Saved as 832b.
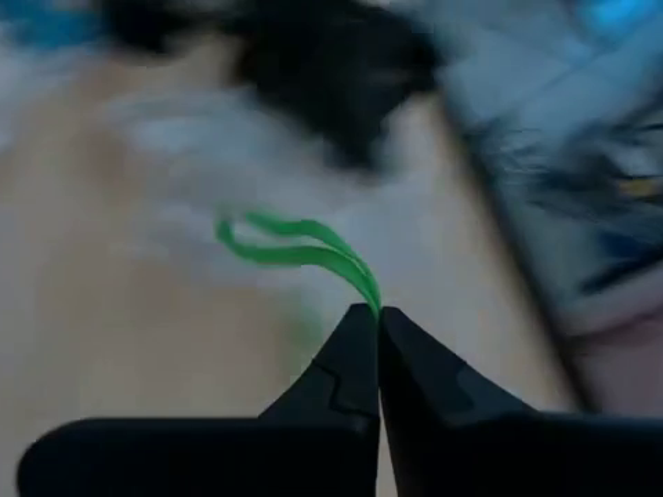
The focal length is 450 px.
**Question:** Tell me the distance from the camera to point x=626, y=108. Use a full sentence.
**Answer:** From where the picture was taken, point x=626, y=108 is about 2.35 m away.

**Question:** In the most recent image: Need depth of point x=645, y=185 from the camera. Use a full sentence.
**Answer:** The estimated depth of point x=645, y=185 from the camera is 2.18 m.

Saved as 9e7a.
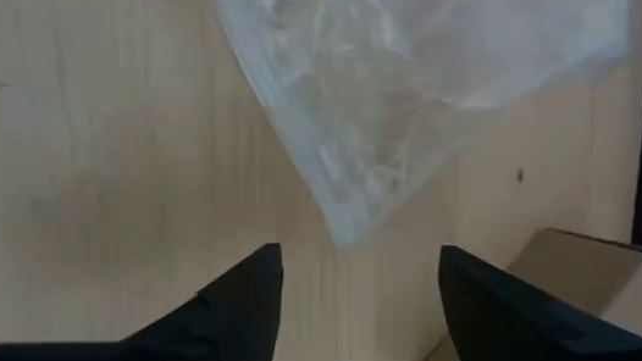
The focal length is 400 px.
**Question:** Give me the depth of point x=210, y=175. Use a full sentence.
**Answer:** In camera coordinates, point x=210, y=175 has a depth of 0.15 m.

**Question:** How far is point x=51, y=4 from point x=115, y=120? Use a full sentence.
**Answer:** In the real scene, point x=51, y=4 and point x=115, y=120 are separated by 0.04 m, point to point.

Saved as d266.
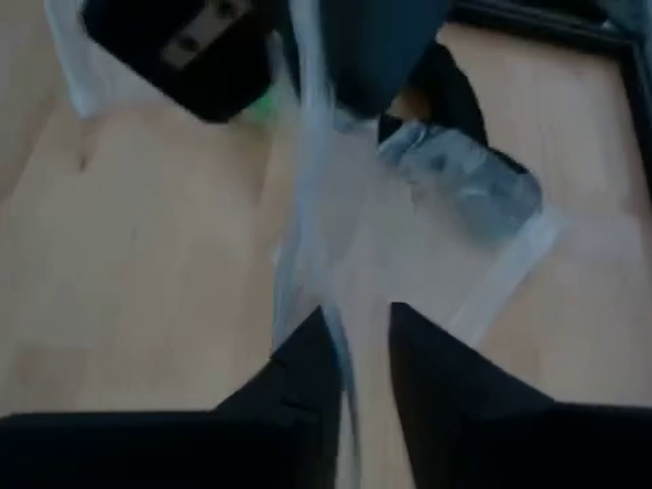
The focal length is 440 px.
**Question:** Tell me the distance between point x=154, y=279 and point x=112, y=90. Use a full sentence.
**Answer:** Measured point to point, point x=154, y=279 and point x=112, y=90 are 0.16 m apart.

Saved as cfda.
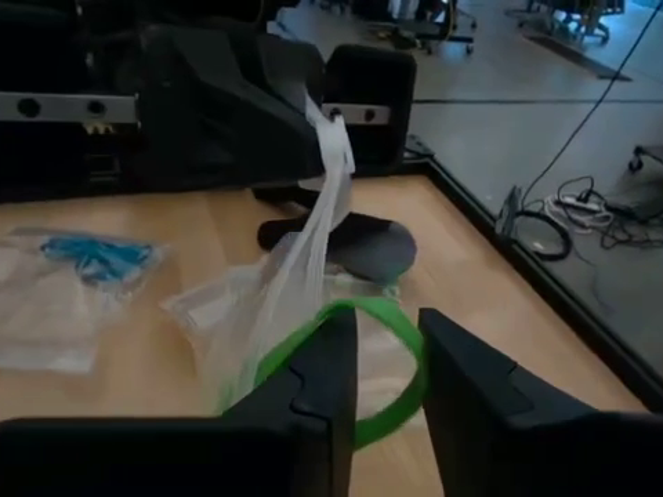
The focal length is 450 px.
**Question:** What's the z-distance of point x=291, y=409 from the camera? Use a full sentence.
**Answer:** Point x=291, y=409 appears at a camera distance of 0.06 m.

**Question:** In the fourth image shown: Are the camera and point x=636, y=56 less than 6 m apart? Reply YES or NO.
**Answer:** YES.

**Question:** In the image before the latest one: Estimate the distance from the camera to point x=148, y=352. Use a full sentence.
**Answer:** The distance between the lens and point x=148, y=352 is 0.28 m.

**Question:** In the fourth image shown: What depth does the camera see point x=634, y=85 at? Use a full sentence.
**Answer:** Relative to the camera, point x=634, y=85 sits at a depth of 3.86 m.

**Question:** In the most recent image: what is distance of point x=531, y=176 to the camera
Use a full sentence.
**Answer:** The camera depth at point x=531, y=176 is 2.30 m.

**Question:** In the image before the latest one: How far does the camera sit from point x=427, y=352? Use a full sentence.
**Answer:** Seen from the camera, point x=427, y=352 lies at a depth of 0.08 m.

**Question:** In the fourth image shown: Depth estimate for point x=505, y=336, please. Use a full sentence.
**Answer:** Point x=505, y=336 lies at roughly 0.41 m from the camera.

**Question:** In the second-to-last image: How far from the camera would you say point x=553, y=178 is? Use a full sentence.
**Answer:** The z-distance from the camera to point x=553, y=178 is 0.39 m.

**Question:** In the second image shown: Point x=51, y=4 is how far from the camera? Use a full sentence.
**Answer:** From the lens, point x=51, y=4 is about 0.12 m away.

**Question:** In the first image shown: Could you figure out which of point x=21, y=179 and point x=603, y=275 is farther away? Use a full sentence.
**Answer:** Of point x=21, y=179 and point x=603, y=275, the one with the larger depth is point x=603, y=275.

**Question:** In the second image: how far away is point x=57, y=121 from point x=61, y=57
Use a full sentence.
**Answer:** The segment joining point x=61, y=57 and point x=57, y=121 has a length of 0.02 m.

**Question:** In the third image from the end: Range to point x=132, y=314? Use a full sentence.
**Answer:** From the lens, point x=132, y=314 is about 0.14 m away.

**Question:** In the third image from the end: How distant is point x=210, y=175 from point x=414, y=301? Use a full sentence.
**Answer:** In the real scene, point x=414, y=301 and point x=210, y=175 are separated by 0.11 m, point to point.

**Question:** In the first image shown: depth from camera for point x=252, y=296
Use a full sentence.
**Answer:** The estimated depth of point x=252, y=296 from the camera is 0.28 m.

